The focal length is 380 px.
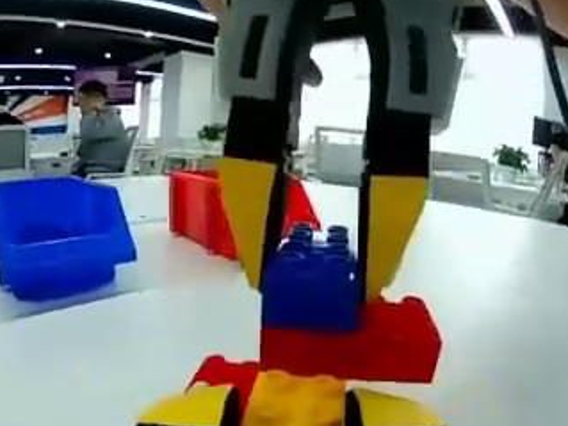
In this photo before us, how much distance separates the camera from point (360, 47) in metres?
4.953

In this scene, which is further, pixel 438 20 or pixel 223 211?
pixel 223 211

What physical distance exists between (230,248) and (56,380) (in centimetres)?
23.1

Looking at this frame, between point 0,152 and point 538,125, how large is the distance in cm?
505.7

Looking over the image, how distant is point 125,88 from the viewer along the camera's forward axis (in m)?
2.961

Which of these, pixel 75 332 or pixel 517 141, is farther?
pixel 517 141

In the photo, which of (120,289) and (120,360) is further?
(120,289)

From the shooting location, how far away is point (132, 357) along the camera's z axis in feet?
0.621

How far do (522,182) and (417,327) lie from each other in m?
3.149

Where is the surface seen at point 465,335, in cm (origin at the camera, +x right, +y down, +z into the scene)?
(12.7, 8.5, 23.1)

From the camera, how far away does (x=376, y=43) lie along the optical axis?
0.398 ft

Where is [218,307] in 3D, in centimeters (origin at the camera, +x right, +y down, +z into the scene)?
(-4.8, 6.9, 26.6)

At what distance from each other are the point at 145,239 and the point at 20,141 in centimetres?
233.2

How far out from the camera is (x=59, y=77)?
194.11 inches

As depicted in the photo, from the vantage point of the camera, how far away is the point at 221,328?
235mm

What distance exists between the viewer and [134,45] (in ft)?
17.608

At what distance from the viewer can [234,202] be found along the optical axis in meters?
0.130

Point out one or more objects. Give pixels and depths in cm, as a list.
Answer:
- yellow block (296, 423): 10.0 cm
- blue block (310, 282): 11.9 cm
- red block (362, 341): 11.8 cm
